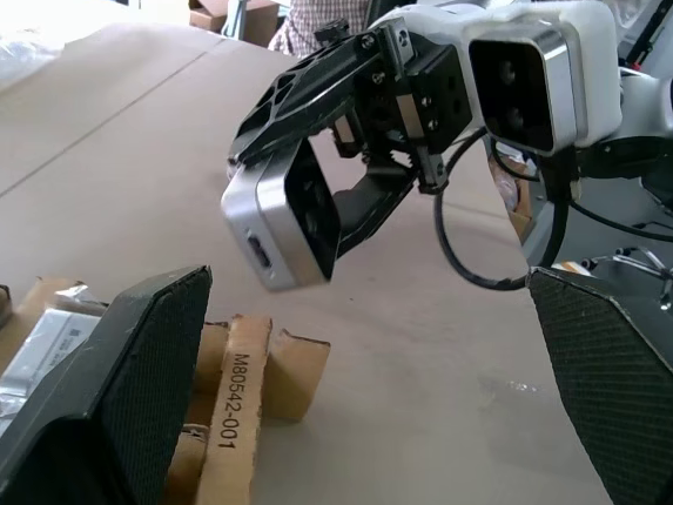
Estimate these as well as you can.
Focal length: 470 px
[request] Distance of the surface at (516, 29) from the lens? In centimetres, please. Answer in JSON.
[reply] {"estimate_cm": 14.5}
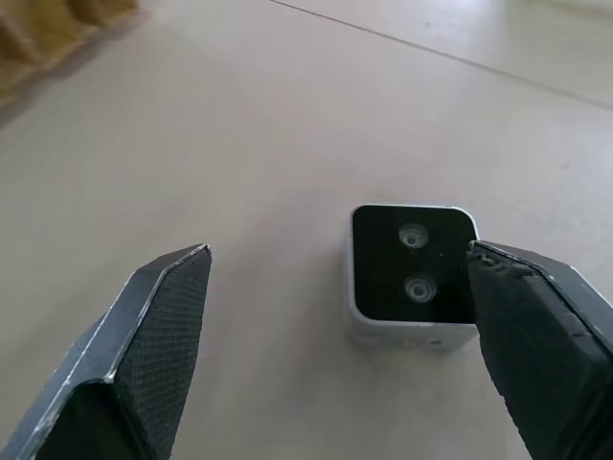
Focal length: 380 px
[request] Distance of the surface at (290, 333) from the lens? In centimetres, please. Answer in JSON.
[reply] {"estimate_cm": 12.8}
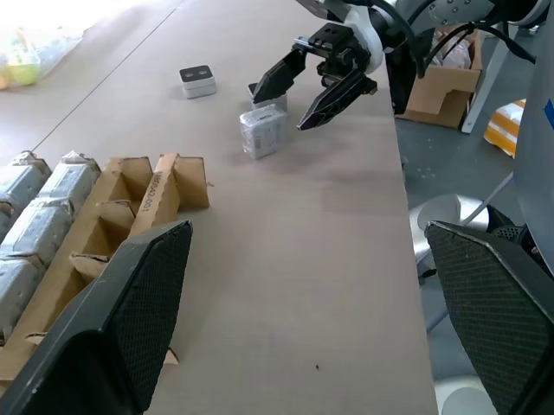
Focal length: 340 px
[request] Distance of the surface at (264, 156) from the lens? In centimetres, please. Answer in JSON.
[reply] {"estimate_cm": 34.2}
